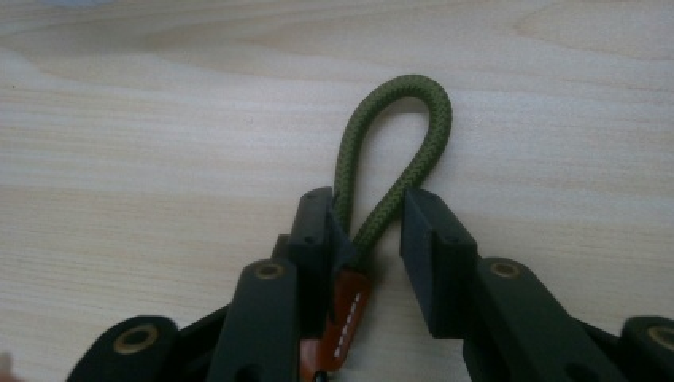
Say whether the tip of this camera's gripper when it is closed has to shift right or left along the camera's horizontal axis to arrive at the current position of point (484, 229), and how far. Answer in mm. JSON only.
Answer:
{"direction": "right", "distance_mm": 40}

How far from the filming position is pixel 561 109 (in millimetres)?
110

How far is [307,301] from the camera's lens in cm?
7.6

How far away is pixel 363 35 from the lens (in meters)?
0.127

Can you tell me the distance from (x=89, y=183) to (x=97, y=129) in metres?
0.024

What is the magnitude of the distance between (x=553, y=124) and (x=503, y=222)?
1.38 inches

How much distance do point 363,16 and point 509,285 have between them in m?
0.106

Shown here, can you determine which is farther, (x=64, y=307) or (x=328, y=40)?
(x=64, y=307)

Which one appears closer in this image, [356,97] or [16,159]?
[356,97]

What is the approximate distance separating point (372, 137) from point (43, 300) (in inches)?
6.47

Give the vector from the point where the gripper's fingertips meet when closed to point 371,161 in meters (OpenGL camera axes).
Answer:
(0.004, 0.017, -0.012)

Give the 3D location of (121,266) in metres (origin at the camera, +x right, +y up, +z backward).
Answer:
(-0.092, -0.032, -0.147)

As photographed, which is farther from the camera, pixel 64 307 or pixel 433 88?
pixel 64 307

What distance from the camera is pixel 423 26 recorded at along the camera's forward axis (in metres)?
0.122

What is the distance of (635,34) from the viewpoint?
10.7cm

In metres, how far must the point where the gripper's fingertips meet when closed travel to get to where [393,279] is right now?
0.027

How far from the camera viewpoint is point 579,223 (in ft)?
0.354

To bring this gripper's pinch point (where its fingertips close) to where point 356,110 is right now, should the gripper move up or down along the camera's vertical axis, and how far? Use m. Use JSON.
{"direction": "up", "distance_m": 0.034}

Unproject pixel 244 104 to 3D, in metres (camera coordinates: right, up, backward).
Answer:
(-0.037, 0.034, -0.137)

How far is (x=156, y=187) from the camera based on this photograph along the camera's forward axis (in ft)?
0.475

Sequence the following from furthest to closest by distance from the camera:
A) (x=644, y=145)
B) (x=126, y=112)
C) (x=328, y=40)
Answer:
1. (x=126, y=112)
2. (x=328, y=40)
3. (x=644, y=145)

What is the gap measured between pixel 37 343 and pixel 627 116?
0.814 feet

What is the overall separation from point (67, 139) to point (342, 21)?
0.442 feet

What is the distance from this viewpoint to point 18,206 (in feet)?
0.531

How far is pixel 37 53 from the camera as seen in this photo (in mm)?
164

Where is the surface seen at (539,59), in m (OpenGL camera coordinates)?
(0.067, 0.043, -0.113)

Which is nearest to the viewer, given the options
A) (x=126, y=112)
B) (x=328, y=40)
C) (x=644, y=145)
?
(x=644, y=145)
